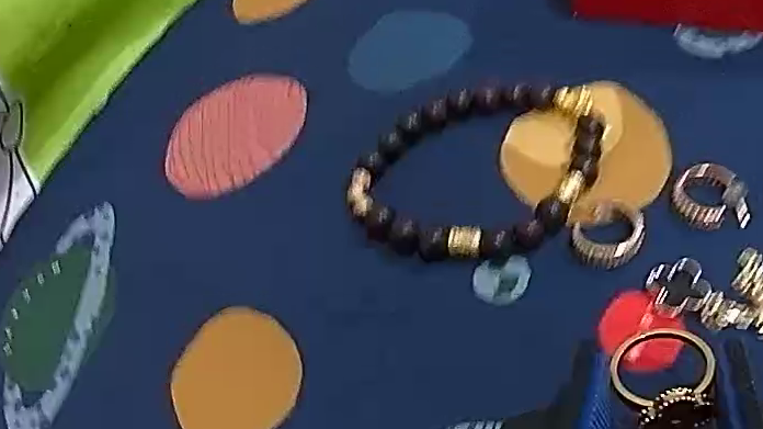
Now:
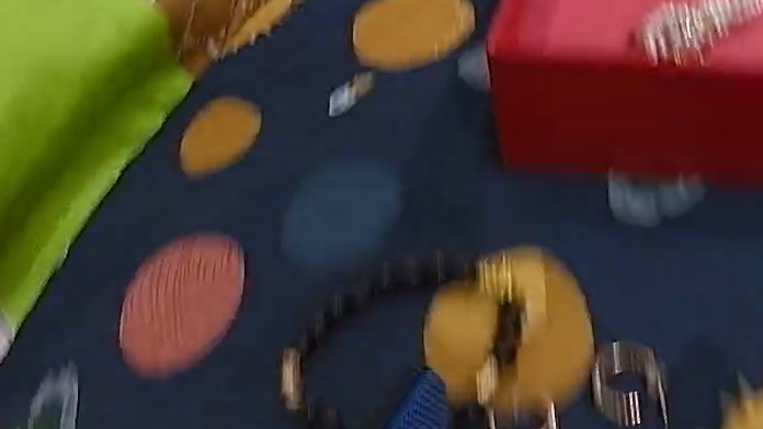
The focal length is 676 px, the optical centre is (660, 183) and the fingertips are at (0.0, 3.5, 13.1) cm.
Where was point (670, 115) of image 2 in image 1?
out of view
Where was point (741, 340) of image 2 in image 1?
out of view
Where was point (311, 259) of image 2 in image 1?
[381, 86]
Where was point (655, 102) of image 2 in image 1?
out of view
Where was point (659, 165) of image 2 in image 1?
[725, 19]
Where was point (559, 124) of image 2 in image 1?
out of view
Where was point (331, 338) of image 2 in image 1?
[404, 154]
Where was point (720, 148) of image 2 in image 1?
out of view
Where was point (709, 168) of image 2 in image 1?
out of view
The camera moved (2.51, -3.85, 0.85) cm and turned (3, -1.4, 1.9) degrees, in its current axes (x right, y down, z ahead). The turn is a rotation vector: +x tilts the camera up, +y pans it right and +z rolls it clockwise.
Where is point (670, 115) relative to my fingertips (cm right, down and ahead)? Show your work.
Same point in image 1: out of view, so can't triangulate
Depth: about 19.2 cm
Right of the camera = (x - centre x) * depth / focal length = (670 - 660) * 19.2 / 676 = 0.3 cm
Down from the camera = (y - centre y) * depth / focal length = (115 - 183) * 19.2 / 676 = -1.9 cm
Offset = (right, down, depth) - fingertips = (0.3, -1.9, 19.2) - (0.0, 3.5, 13.1) = (0.3, -5.4, 6.1) cm
Between the fingers? no
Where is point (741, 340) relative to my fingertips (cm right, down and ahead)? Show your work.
Same point in image 1: out of view, so can't triangulate
Depth: about 17.7 cm
Right of the camera = (x - centre x) * depth / focal length = (741 - 660) * 17.7 / 676 = 2.1 cm
Down from the camera = (y - centre y) * depth / focal length = (340 - 183) * 17.7 / 676 = 4.1 cm
Offset = (right, down, depth) - fingertips = (2.1, 4.1, 17.7) - (0.0, 3.5, 13.1) = (2.1, 0.6, 4.6) cm
Between the fingers? no
